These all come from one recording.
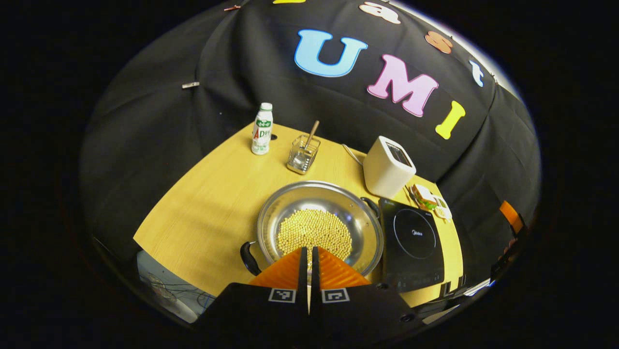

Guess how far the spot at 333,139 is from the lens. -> 87.1 cm
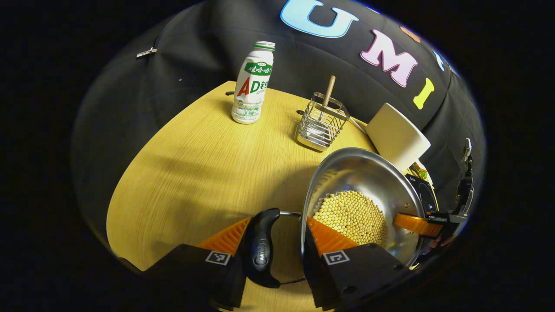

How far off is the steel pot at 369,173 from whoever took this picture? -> 21.8 cm
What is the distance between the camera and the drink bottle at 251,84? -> 20.7 cm
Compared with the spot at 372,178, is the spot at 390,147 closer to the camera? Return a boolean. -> false
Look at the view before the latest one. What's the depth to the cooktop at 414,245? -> 32.0 cm
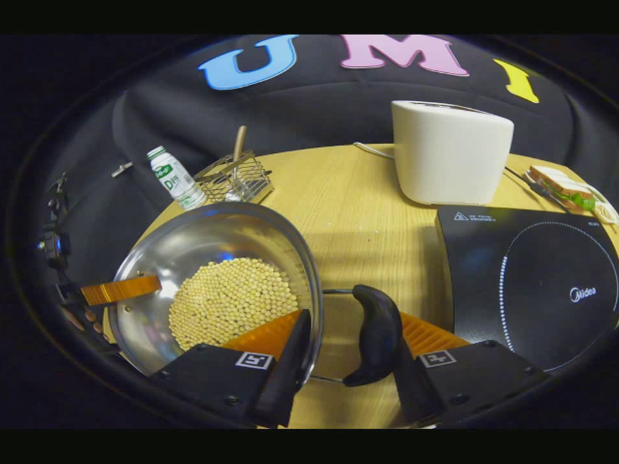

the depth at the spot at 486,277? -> 9.5 cm
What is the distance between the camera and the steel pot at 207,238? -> 23.2 cm
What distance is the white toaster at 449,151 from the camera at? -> 14.8 cm
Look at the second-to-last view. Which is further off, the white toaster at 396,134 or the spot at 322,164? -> the white toaster at 396,134
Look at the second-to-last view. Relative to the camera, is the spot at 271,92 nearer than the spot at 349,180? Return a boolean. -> false
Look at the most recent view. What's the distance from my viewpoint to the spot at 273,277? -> 20.3 cm
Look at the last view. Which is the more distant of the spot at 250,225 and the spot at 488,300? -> the spot at 250,225
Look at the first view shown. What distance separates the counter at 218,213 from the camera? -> 31.8 cm
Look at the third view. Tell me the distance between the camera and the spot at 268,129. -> 57.9 cm
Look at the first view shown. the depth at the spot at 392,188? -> 50.6 cm
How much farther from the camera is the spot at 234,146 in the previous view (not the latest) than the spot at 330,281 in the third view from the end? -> 14.5 cm
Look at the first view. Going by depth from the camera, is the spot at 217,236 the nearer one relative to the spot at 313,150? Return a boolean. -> true
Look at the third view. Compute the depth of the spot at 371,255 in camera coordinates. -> 20.5 cm
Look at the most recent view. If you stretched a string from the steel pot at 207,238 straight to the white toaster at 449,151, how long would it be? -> 31.2 cm
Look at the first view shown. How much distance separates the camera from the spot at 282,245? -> 30.7 cm
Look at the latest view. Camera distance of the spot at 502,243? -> 10.6 cm
